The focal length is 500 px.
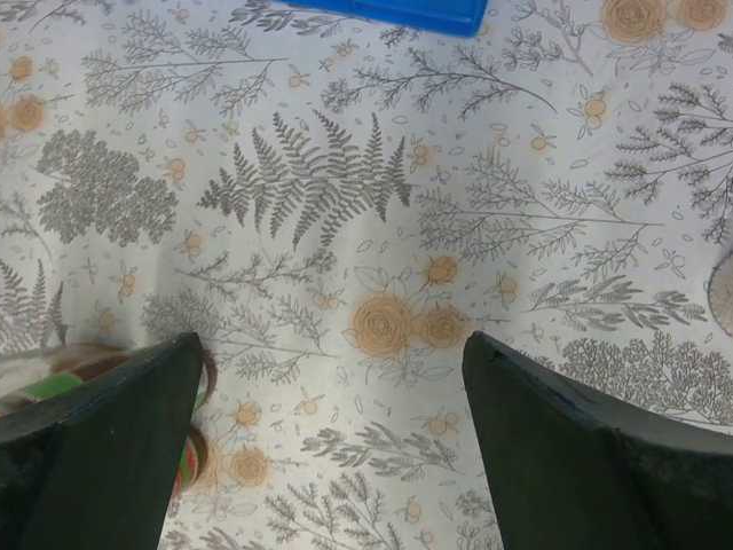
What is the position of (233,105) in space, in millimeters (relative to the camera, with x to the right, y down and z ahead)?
(-100, -126, 365)

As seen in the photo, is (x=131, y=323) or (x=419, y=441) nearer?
(x=419, y=441)

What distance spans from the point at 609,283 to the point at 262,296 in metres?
0.235

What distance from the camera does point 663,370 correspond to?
32.7cm

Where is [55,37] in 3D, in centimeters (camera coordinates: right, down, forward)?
(-25.2, -19.3, 38.4)

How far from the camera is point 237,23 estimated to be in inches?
14.46

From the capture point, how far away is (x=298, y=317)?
35.3 centimetres

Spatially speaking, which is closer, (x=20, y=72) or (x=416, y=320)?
(x=416, y=320)

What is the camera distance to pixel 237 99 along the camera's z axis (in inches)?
14.36

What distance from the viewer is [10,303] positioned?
378 millimetres

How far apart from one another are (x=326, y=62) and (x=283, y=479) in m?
0.303

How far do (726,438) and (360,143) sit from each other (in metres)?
0.307

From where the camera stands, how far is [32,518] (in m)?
0.065

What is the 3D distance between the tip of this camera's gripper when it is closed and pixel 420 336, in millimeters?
202

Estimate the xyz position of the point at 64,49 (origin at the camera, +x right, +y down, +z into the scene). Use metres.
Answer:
(-0.244, -0.182, 0.382)

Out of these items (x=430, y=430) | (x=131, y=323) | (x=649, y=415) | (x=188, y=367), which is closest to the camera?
(x=649, y=415)

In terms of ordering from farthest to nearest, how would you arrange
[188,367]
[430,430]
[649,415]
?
[430,430], [188,367], [649,415]

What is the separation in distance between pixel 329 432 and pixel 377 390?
0.046 meters

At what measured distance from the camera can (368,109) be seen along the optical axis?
354mm

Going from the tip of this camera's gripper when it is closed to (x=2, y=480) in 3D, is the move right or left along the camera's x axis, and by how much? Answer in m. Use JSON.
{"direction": "left", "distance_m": 0.035}

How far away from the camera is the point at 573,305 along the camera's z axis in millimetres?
335

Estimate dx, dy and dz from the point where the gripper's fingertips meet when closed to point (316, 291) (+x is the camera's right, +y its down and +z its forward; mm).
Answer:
(-25, -8, 204)

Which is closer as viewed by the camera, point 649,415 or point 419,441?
point 649,415

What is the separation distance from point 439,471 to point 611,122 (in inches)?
10.22

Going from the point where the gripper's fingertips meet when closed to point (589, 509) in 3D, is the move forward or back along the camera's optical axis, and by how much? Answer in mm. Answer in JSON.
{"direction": "back", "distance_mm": 71}

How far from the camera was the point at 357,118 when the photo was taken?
35.5 cm

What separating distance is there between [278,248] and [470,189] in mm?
140
